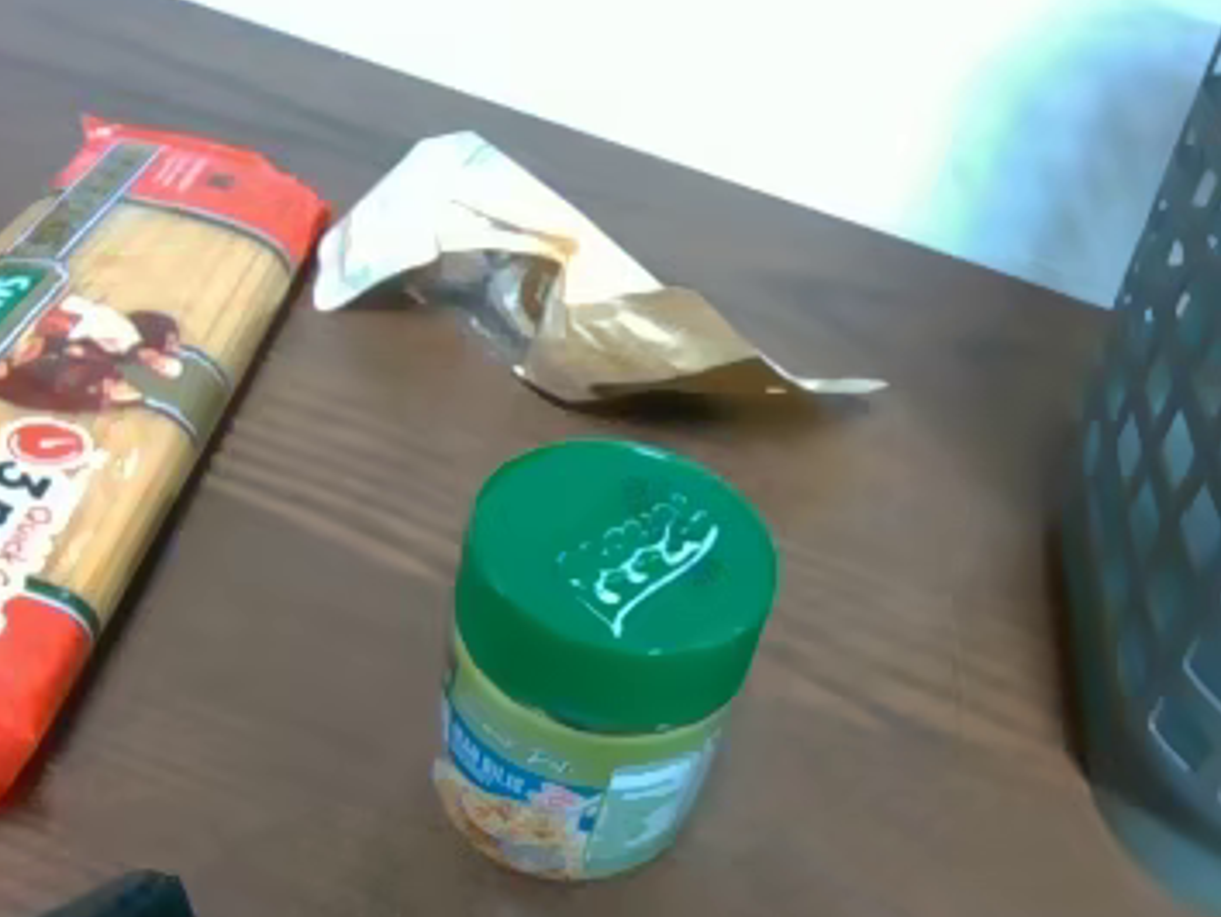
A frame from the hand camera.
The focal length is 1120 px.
If someone wrongly assumed the pale wrapper and the green-lidded jar were equally far from the camera, would they underestimate or overestimate how big the pale wrapper is compared with the green-lidded jar?
1: underestimate
2: overestimate
-> 1
If a torch held at the camera lights two identical objects, which ends up lit more strongly, the pale wrapper or the green-lidded jar?
1: the green-lidded jar
2: the pale wrapper
-> 1
In top-left-origin pixel coordinates, is the y of the green-lidded jar minus the y of the pale wrapper positive or negative?
1: negative
2: positive
-> 2
